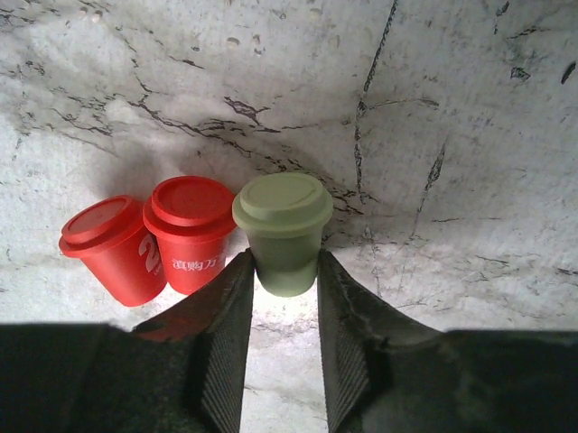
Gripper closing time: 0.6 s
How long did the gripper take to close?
0.6 s
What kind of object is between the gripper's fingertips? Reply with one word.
Cup
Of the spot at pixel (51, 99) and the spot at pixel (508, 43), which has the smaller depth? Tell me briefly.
The spot at pixel (508, 43), I think.
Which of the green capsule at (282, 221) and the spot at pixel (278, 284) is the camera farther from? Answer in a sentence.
It would be the spot at pixel (278, 284).
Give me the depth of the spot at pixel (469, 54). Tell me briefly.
0.118 metres or so.
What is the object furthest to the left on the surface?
It is a small red cup with a lid.
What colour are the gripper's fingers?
Black
